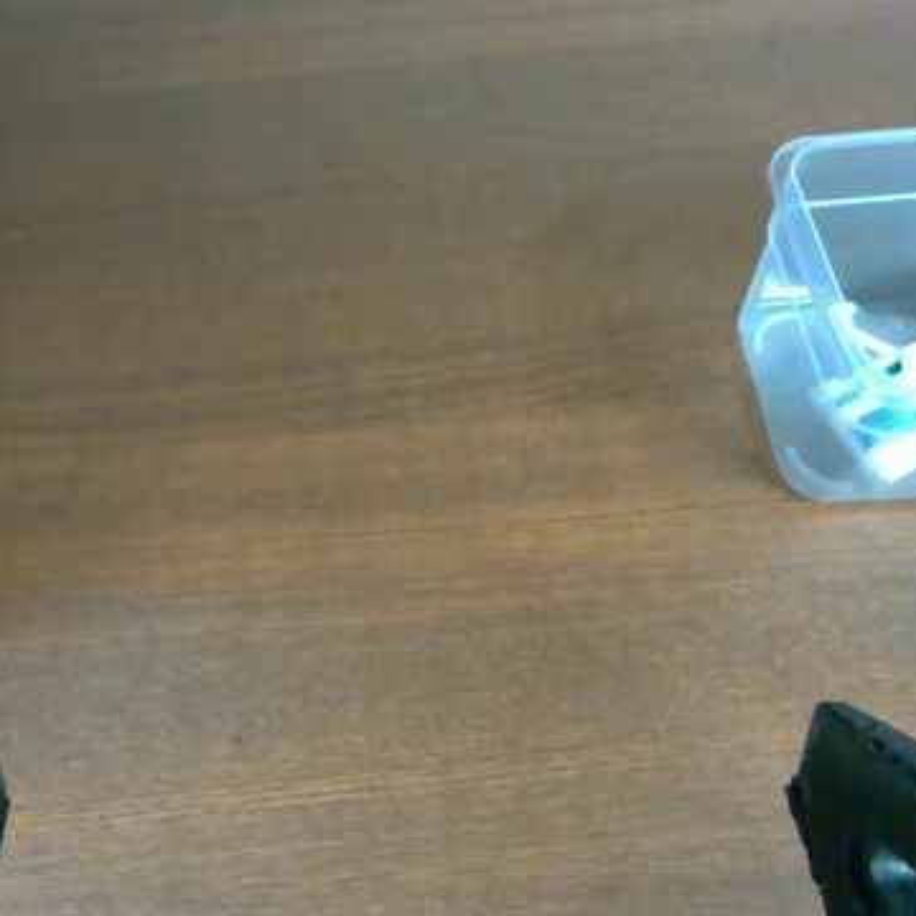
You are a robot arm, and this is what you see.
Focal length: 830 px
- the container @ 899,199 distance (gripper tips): 14.7 inches.
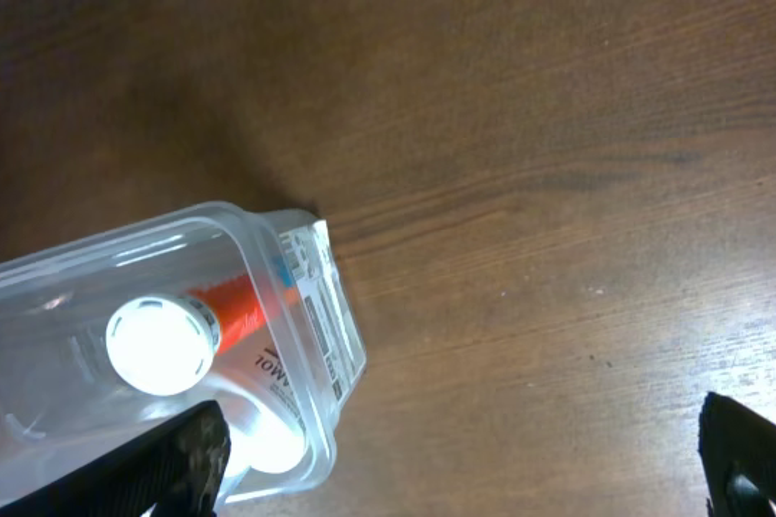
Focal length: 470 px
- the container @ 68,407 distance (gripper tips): 14.8 inches.
